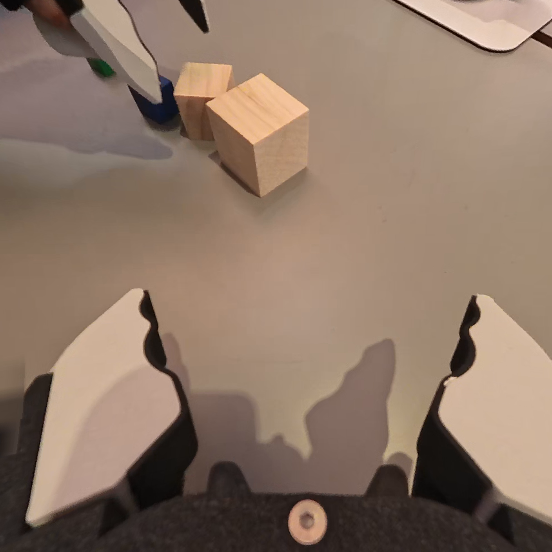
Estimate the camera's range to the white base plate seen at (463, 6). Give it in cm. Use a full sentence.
The camera sees the white base plate seen at (463, 6) at a depth of 36.5 centimeters.
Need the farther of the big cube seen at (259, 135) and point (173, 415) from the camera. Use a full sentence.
In this photo, of the big cube seen at (259, 135) and point (173, 415), the more distant one is the big cube seen at (259, 135).
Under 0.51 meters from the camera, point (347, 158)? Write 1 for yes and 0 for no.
1
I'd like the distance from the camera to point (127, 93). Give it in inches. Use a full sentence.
Point (127, 93) appears at a camera distance of 12.6 inches.
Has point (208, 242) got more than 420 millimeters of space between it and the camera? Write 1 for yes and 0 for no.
0
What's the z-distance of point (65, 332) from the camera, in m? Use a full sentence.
The camera is separated from point (65, 332) by 0.215 meters.
